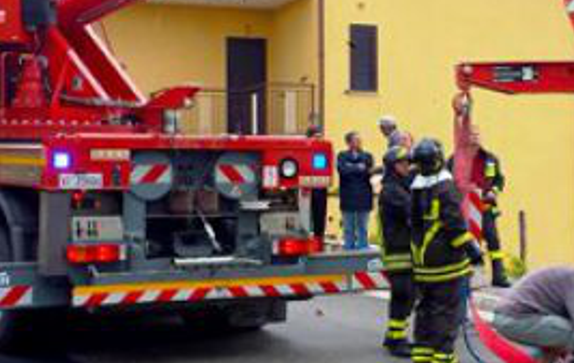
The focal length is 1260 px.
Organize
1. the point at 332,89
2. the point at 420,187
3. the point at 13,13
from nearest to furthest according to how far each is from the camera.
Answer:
the point at 420,187 → the point at 13,13 → the point at 332,89

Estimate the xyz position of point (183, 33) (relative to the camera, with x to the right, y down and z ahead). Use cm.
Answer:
(-199, -286, 2435)

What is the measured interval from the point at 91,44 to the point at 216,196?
2.74 metres

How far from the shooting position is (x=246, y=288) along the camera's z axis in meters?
9.21

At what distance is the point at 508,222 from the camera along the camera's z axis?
24.8m

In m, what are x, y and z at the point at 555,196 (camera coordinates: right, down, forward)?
(5.39, 0.30, 25.30)

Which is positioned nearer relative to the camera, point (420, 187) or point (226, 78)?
point (420, 187)

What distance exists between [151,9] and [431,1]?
5332mm

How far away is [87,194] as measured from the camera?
872 centimetres

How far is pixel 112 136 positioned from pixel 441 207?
7.61 ft

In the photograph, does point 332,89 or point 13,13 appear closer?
point 13,13

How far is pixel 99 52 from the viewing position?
448 inches

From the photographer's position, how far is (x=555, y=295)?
23.2 ft

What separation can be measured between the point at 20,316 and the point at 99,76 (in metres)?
2.85

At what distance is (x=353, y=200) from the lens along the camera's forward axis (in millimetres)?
14252

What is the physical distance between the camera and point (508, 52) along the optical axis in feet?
81.2

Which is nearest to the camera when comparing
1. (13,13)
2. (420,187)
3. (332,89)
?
(420,187)

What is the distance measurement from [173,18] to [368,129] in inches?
171

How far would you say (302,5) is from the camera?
2380 cm

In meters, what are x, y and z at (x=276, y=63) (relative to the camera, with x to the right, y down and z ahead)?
(-0.21, -2.34, 24.98)

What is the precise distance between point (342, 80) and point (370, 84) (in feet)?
2.02

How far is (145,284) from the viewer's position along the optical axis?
28.8 ft
